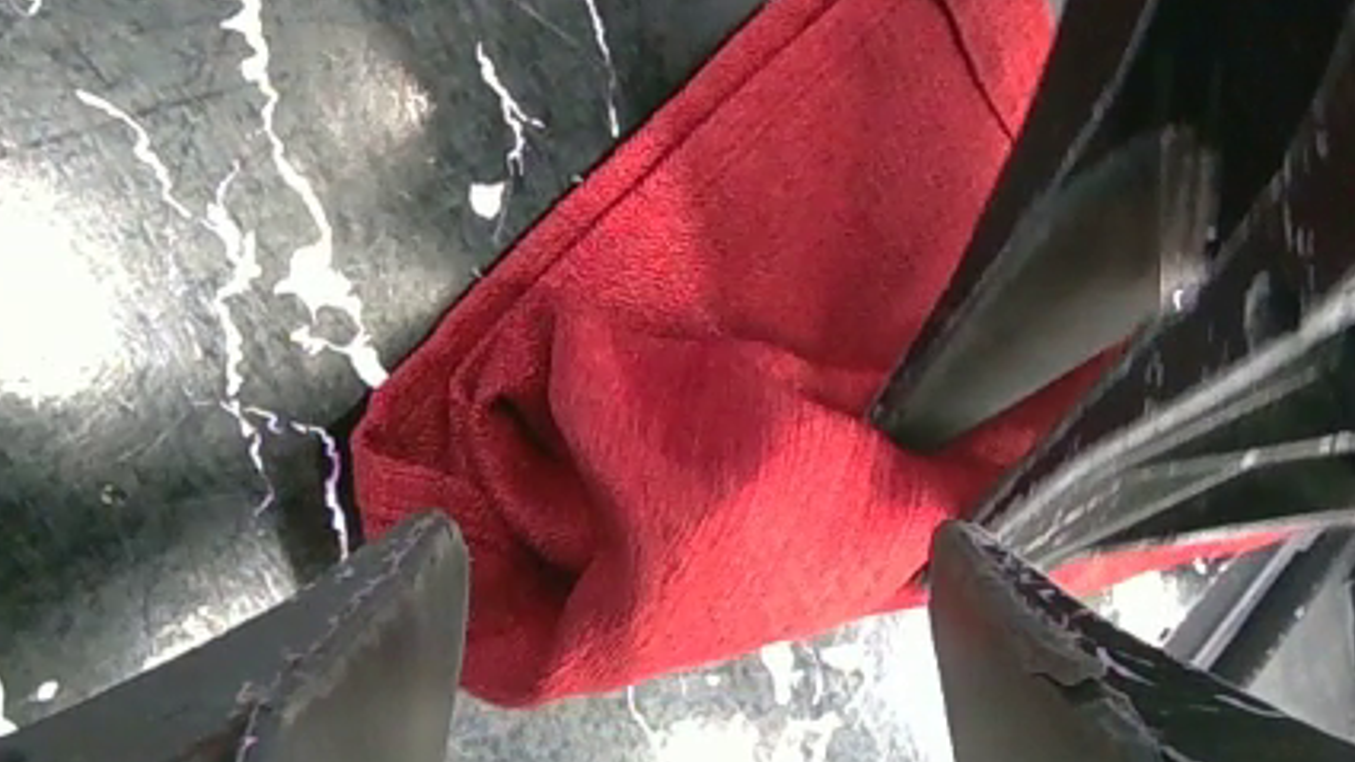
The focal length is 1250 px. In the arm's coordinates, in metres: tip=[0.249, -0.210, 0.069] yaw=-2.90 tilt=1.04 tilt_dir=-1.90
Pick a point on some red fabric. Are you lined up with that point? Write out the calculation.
Red fabric: at (648, 451)
Spot straight below the gripper: (492, 507)
Gap right in the picture: about 0.015 m
Gap up in the picture: about 0.009 m
Picture right, in the arm's axes = (cos(yaw), sin(yaw)) = (cos(-2.90), sin(-2.90)) = (-0.971, -0.239)
Picture up, in the arm's axes = (-sin(yaw), cos(yaw)) = (0.239, -0.971)
Move = gap right * picture right + gap up * picture up = 0.015 * (-0.971, -0.239) + 0.009 * (0.239, -0.971) = (-0.012, -0.012) m
Target = tip + move = (0.249, -0.210) + (-0.012, -0.012) = (0.237, -0.222) m
Length of the move = sqrt((-0.012)^2 + (-0.012)^2) = 0.017 m
Lined up (within 0.02 m)? 0.017 < 0.02, so yes
